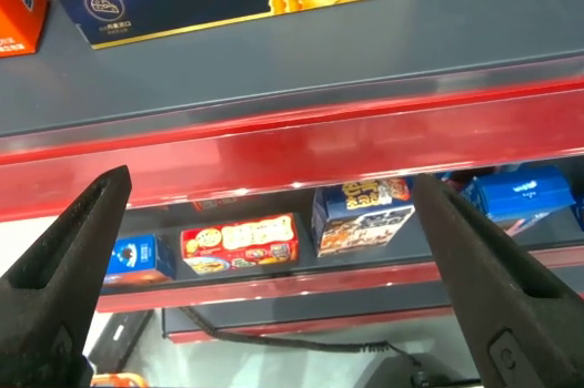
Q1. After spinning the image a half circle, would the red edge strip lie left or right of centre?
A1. left

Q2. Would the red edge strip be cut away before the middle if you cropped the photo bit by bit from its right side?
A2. yes

